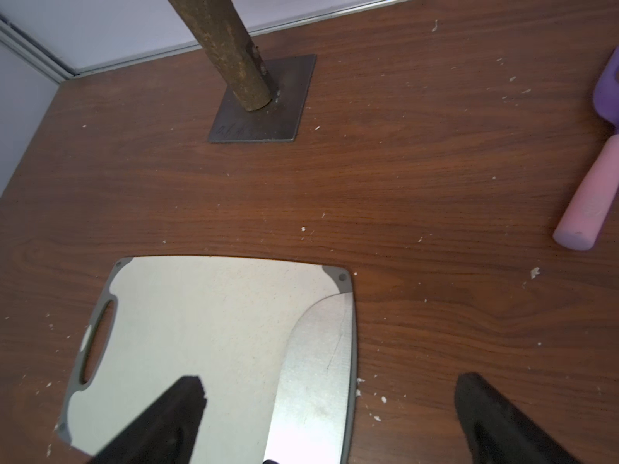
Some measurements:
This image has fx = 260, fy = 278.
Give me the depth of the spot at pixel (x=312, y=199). 12.6 inches
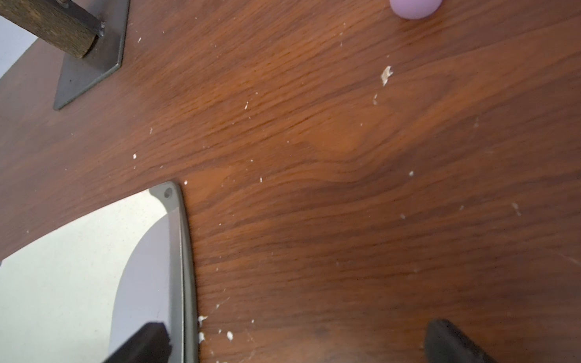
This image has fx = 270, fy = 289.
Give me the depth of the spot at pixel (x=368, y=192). 5.6 inches
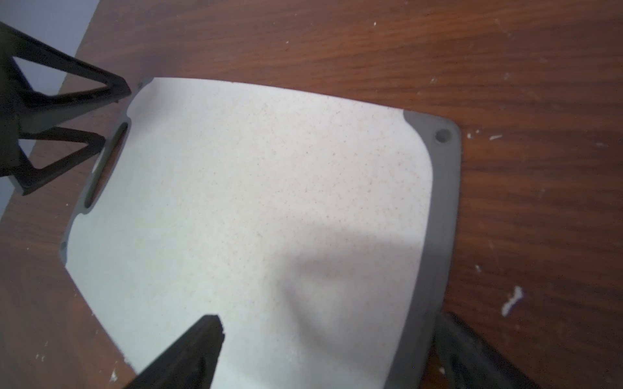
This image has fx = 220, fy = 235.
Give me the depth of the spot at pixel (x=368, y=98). 5.5 inches
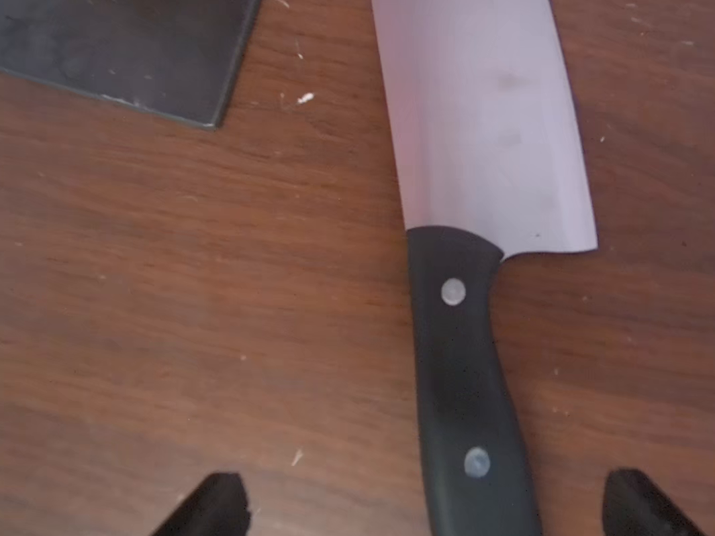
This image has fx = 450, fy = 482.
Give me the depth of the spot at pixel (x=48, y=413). 7.2 inches
